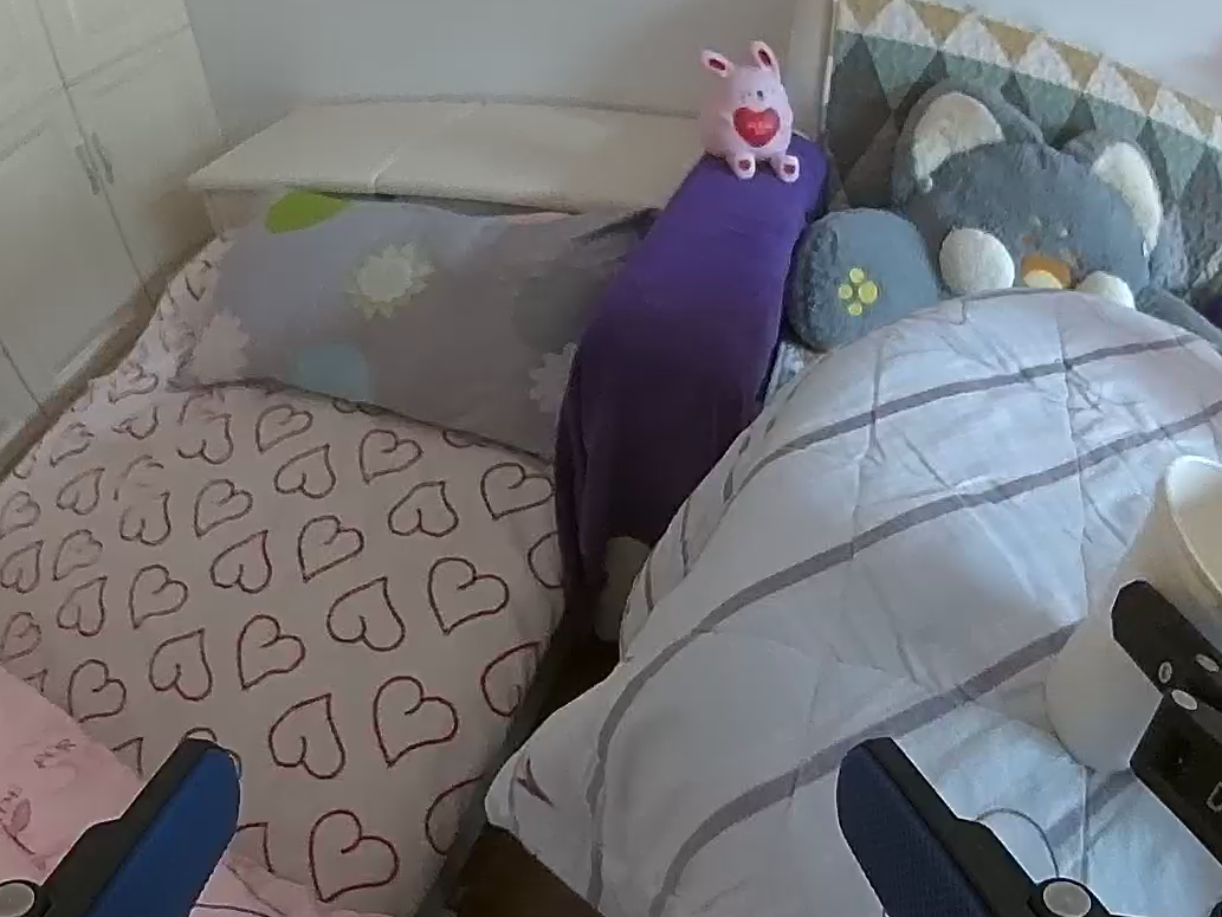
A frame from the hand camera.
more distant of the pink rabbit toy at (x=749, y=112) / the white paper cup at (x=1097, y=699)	The pink rabbit toy.
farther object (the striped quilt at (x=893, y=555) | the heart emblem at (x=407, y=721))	The heart emblem.
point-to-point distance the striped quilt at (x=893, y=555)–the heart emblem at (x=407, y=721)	0.534 m.
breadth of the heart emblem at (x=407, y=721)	0.075 m.
